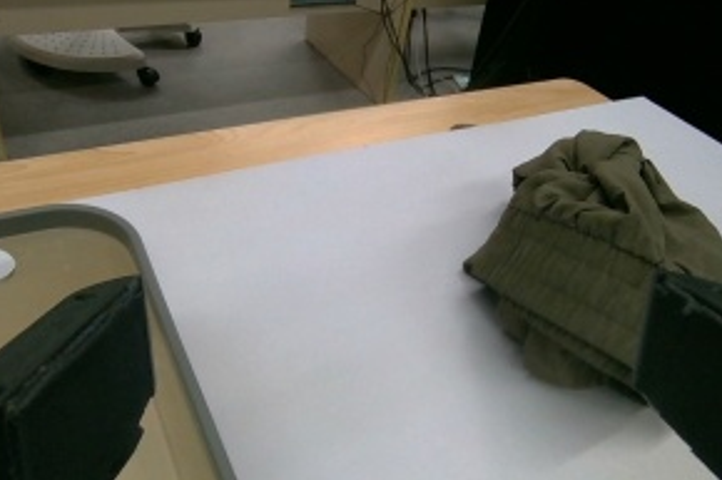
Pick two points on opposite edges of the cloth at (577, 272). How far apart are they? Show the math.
Physical size ~ 13.2 cm
Opposite edges: (510, 336), (668, 188)
Size in pixels = sqrt((668 - 510)**2 + (336 - 188)**2) = 216 px
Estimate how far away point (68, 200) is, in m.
0.42
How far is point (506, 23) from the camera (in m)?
1.47
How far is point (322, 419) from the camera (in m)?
0.29
